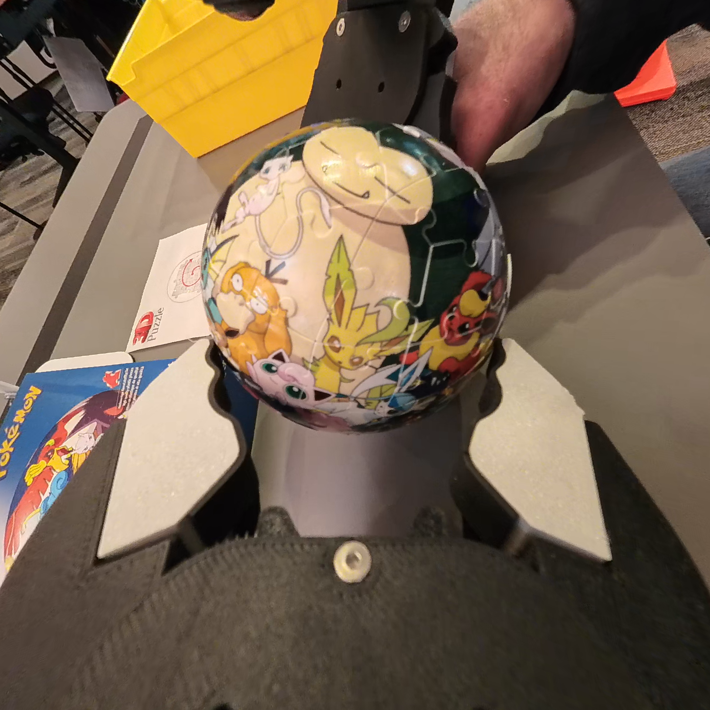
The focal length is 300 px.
### Give me the range from the camera to the point at (327, 194). Answer in a sentence.
The camera depth at the point at (327, 194) is 8.1cm.

### Give me the range from the camera to the point at (375, 459). Answer in a sentence.
The camera depth at the point at (375, 459) is 17.6cm.

### Give me the range from the camera to the point at (221, 118). Answer in a sentence.
The camera depth at the point at (221, 118) is 35.8cm.

### Give me the range from the camera to the point at (601, 76). Answer in a sentence.
The camera depth at the point at (601, 76) is 16.7cm.

